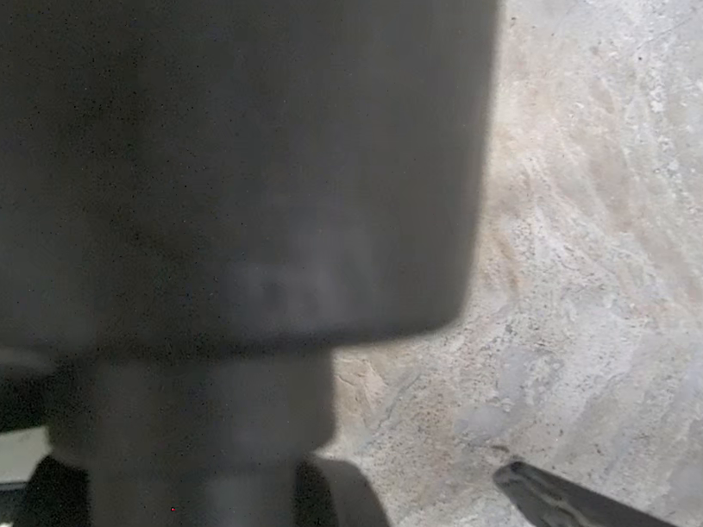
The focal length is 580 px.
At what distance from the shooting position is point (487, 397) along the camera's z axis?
27.5 cm

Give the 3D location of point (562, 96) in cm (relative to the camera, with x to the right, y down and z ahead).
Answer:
(8.8, -7.0, 29.2)

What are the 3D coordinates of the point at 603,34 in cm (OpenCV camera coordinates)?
(10.6, -9.7, 30.0)

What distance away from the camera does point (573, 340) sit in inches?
11.43

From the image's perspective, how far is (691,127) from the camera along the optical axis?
1.031 ft

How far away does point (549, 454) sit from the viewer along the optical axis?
0.285 meters

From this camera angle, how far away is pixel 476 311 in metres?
0.275

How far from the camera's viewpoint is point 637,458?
29.9cm

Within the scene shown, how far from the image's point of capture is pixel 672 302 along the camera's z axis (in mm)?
308

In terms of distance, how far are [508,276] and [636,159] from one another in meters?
0.079

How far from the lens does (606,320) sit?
0.296 metres

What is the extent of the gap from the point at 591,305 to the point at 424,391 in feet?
0.273

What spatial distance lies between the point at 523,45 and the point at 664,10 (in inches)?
2.77

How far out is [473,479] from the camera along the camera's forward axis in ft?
0.891

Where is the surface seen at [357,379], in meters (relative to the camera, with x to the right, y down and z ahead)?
(-0.001, 0.045, 0.255)

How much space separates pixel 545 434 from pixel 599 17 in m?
0.174
